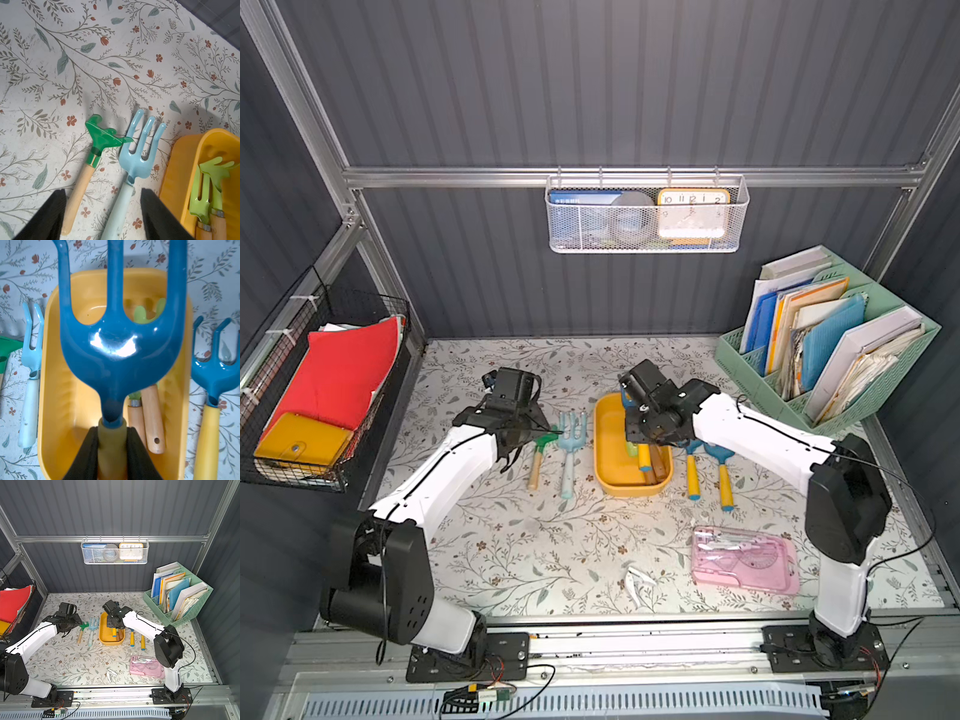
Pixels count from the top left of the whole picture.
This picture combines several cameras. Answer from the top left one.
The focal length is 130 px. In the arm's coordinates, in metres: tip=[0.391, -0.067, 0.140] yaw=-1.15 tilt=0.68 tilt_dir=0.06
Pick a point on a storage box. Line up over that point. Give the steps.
Storage box: pixel (177, 176)
Spot straight below the gripper: (81, 167)
Gap right in the picture ≈ 0.151 m
Gap up in the picture ≈ -0.015 m
Picture right, in the arm's axes = (cos(yaw), sin(yaw)) = (cos(-1.15), sin(-1.15)) = (0.408, -0.913)
Picture up, in the arm's axes = (-sin(yaw), cos(yaw)) = (0.913, 0.408)
Move = gap right · picture right + gap up · picture up = 0.151 · (0.408, -0.913) + (-0.015) · (0.913, 0.408) = (0.048, -0.144) m
Target = tip + move = (0.391, -0.067) + (0.048, -0.144) = (0.439, -0.211) m
Distance to move = √(0.048² + (-0.144)²) = 0.152 m
Lined up already (within 0.02 m)? 0.152 ≥ 0.02, so no
